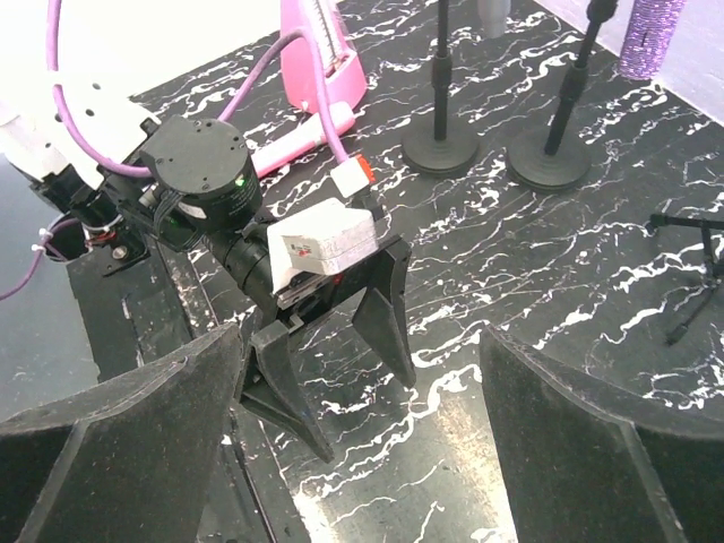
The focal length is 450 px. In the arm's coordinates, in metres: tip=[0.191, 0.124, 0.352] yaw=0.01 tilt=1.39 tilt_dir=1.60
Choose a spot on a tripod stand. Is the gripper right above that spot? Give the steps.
Tripod stand: pixel (680, 330)
Where the gripper would land: (401, 466)
Error right in the image ≈ 0.292 m
Error up in the image ≈ 0.121 m
Image right, in the arm's axes = (cos(yaw), sin(yaw)) = (cos(0.01), sin(0.01)) = (1.000, 0.010)
Image up, in the arm's axes = (-sin(yaw), cos(yaw)) = (-0.010, 1.000)
Move = error right × image right + error up × image up = 0.292 × (1.000, 0.010) + 0.121 × (-0.010, 1.000) = (0.291, 0.124) m
Target = tip + move = (0.191, 0.124) + (0.291, 0.124) = (0.482, 0.248) m
Length of the move = √(0.291² + 0.124²) = 0.316 m
Lined up (within 0.02 m)? 0.316 ≥ 0.02, so no
